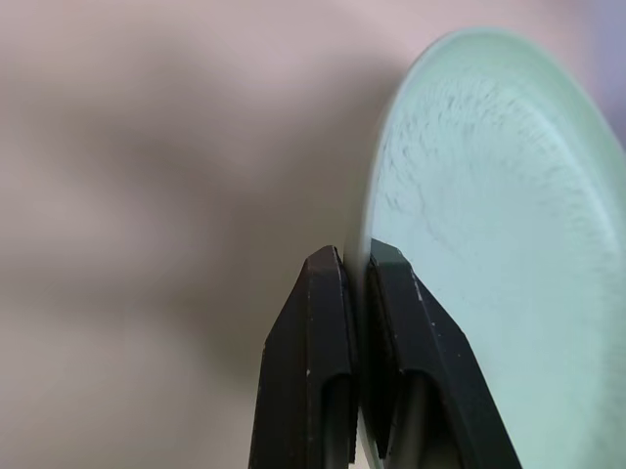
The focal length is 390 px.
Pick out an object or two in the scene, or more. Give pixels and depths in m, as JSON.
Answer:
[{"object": "green plate", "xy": [489, 244], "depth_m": 0.144}]

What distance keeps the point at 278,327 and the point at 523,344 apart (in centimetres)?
11.9

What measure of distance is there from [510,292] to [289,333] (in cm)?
11.3

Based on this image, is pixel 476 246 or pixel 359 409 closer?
pixel 359 409

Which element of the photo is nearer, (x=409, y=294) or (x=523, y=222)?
(x=409, y=294)

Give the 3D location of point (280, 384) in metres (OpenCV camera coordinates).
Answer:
(-0.004, 0.024, 0.060)

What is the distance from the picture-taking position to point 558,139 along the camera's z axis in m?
0.18

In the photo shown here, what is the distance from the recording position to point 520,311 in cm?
14.9

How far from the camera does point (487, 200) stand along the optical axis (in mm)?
148

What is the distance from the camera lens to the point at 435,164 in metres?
0.13

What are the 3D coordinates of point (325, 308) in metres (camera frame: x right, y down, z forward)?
(0.003, 0.013, 0.069)

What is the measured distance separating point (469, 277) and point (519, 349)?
0.04 meters

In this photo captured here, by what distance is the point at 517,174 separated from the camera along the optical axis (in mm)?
165

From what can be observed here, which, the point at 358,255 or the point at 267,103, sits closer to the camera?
the point at 358,255

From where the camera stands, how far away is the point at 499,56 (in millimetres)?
158

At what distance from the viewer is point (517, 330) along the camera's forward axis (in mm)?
145

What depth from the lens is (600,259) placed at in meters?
0.19

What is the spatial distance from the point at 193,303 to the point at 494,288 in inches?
4.20
